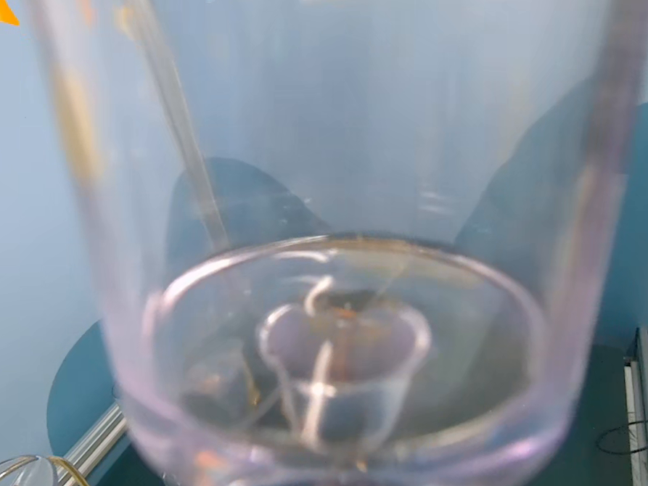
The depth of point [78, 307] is 28 inches.
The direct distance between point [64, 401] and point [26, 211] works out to 10 inches.
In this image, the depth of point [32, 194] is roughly 26 inches.
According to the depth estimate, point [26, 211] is 26 inches from the camera.
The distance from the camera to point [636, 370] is 26 inches.
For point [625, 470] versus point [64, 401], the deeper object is point [64, 401].
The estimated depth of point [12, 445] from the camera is 25 inches.
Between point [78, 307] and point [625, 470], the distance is 29 inches.
